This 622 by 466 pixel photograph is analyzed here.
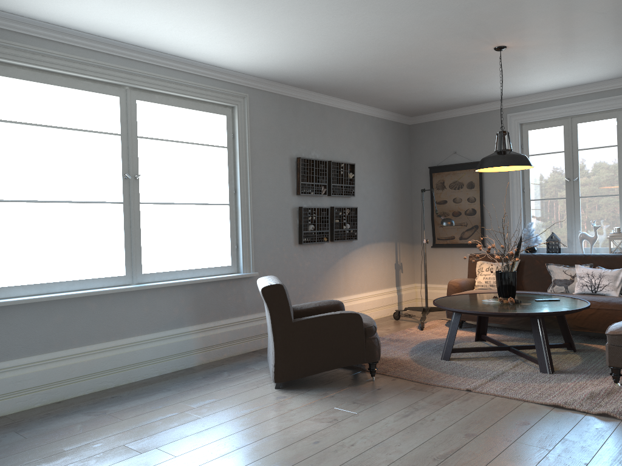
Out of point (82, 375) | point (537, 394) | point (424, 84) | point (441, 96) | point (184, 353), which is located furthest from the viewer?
point (441, 96)

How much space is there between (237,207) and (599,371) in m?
3.44

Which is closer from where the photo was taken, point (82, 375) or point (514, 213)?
point (82, 375)

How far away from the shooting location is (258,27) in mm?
4101

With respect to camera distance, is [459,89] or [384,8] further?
[459,89]

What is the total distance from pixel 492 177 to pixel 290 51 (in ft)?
11.6

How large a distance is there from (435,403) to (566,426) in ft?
2.64

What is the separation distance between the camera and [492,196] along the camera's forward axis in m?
6.99

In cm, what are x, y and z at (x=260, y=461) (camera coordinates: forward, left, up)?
(278, 26, -120)

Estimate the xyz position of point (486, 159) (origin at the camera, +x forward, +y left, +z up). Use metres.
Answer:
(4.68, -1.53, 0.61)

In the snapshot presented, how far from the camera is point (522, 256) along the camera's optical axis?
6.18 metres

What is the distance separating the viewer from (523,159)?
459 cm

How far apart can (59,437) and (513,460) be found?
8.40ft

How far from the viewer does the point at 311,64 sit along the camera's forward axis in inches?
199

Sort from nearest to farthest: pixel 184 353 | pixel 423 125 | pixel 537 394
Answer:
pixel 537 394, pixel 184 353, pixel 423 125

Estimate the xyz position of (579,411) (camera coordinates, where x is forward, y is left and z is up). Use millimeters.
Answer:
(3326, -1660, -1122)

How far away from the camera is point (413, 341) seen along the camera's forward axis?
5342 mm

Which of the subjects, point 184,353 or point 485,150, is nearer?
point 184,353

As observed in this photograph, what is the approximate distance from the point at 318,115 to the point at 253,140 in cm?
111

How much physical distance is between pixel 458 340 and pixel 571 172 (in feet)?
8.57

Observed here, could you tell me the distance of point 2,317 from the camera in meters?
3.68

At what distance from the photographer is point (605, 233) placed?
6177 mm

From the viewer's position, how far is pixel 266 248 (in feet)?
18.3
